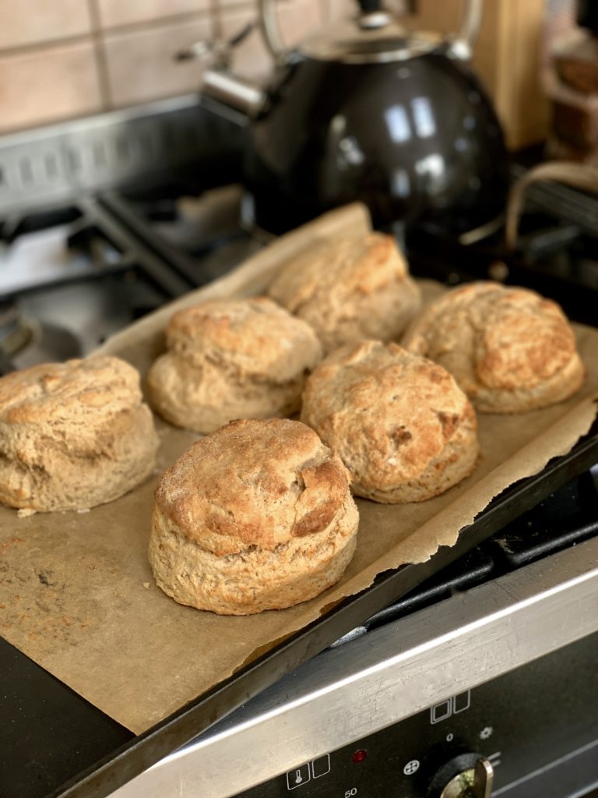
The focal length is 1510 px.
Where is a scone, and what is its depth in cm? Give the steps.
Position in the image: (253, 520)
Endpoints: (154, 573), (345, 468)
Apparent size = sqrt((345 - 154)^2 + (573 - 468)^2) = 218 px
Actual size: about 7.2 cm
Distance from the camera = focal length * actual size / apparent size = 1510 * 7.2 / 218 = 49.9 cm
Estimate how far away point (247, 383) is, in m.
0.570
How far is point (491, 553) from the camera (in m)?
0.514
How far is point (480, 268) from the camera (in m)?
0.637
